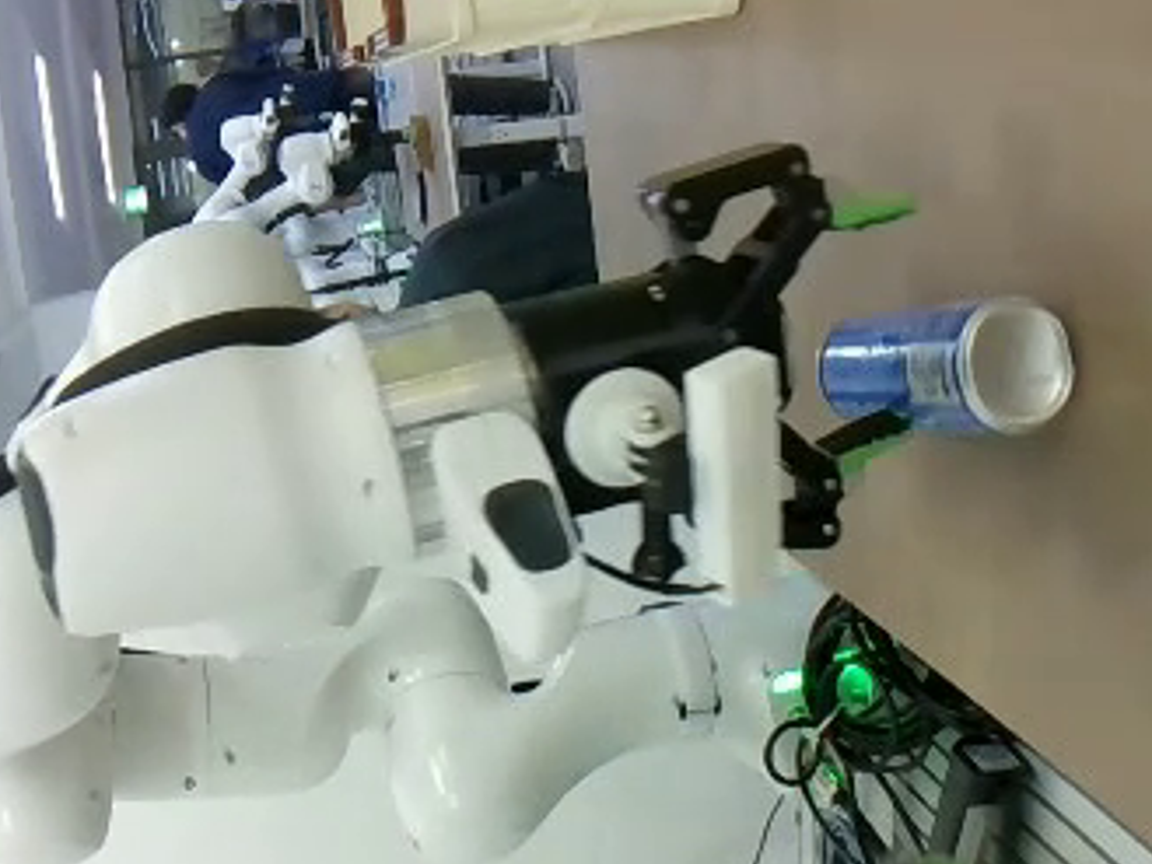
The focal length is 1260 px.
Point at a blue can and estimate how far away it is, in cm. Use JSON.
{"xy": [971, 369], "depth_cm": 44.8}
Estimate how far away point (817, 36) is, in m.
0.599
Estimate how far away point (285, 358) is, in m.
0.406
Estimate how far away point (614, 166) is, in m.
0.992
